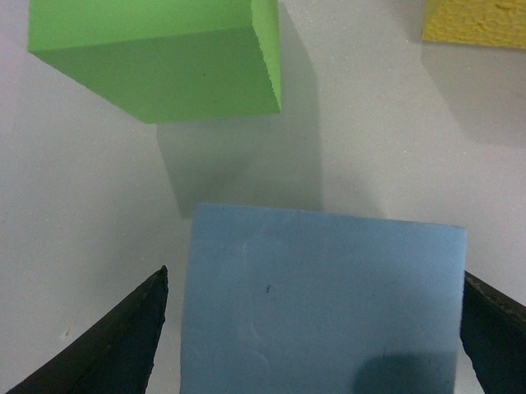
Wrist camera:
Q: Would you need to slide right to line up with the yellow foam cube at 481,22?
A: Yep.
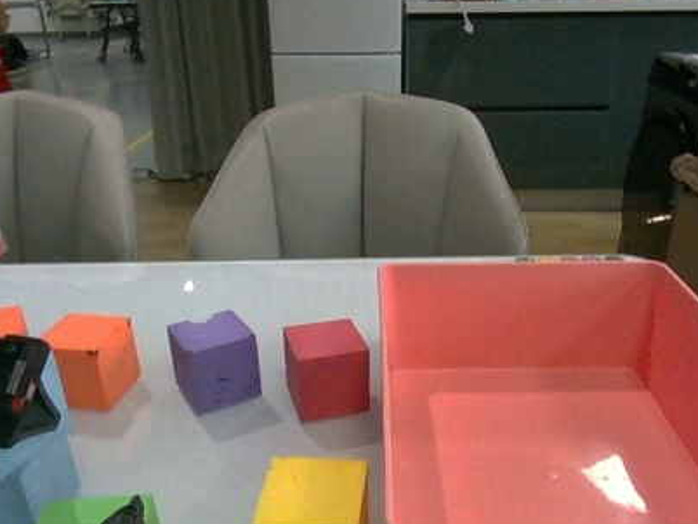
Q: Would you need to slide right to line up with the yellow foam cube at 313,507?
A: Nope.
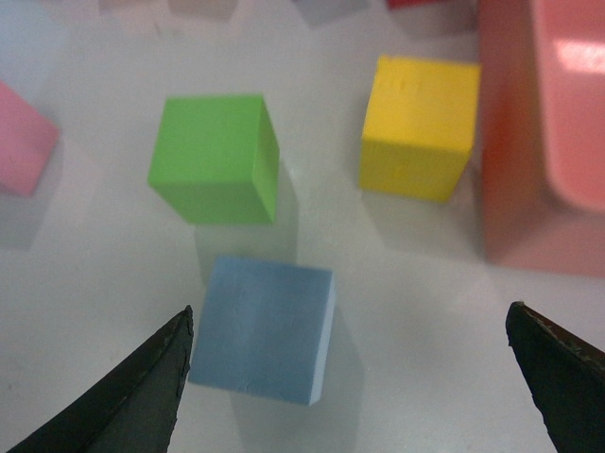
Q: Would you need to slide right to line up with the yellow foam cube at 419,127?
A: Yep.
